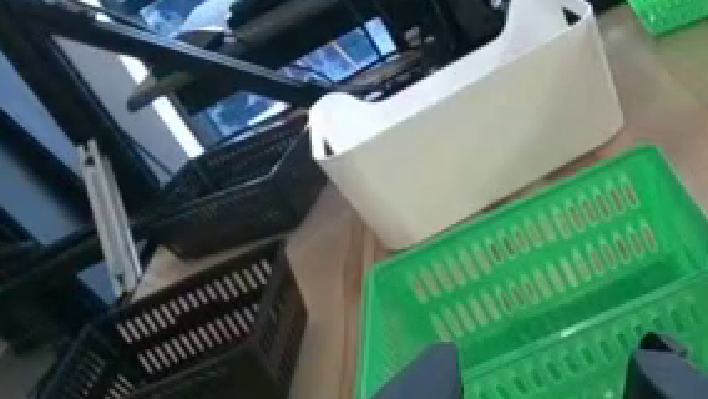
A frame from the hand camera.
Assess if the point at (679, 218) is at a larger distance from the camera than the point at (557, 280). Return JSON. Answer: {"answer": false}
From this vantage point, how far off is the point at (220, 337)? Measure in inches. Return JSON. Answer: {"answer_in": 21.1}
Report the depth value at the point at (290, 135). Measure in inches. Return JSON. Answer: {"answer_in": 30.1}
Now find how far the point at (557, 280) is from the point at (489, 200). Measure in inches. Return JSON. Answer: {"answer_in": 5.2}
